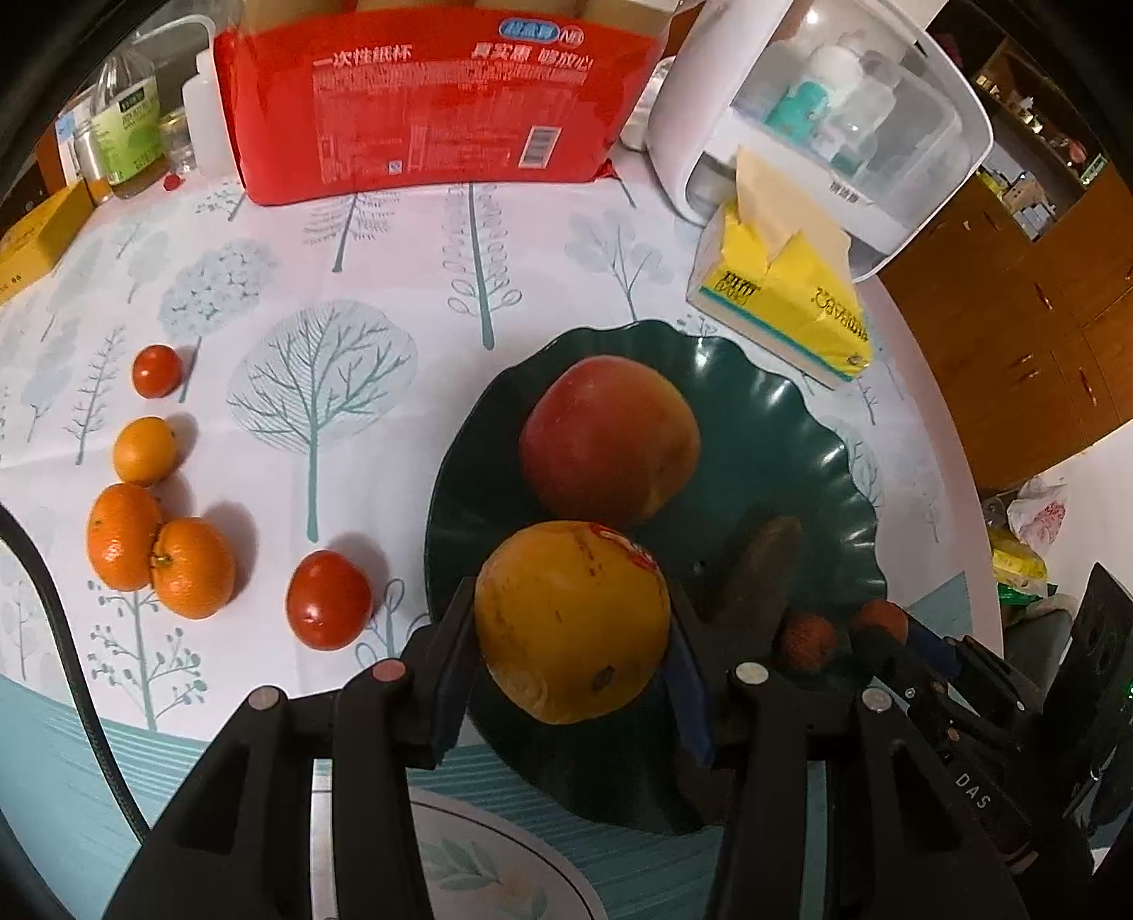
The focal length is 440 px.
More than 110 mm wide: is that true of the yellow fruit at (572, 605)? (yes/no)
no
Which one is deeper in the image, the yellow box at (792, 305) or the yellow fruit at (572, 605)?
The yellow box, it's more distant.
